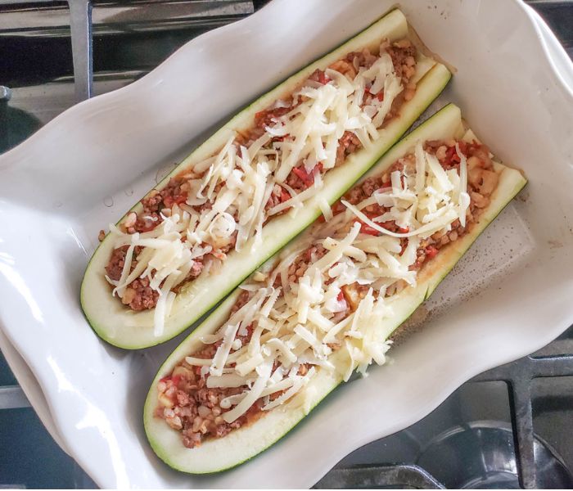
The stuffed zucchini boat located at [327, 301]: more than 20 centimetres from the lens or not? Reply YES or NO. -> YES
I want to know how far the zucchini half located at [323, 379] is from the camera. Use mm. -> 360
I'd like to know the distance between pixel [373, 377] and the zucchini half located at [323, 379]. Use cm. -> 2
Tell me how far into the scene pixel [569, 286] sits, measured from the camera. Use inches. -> 14
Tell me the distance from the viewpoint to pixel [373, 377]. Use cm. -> 37
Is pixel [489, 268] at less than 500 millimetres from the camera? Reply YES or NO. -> YES
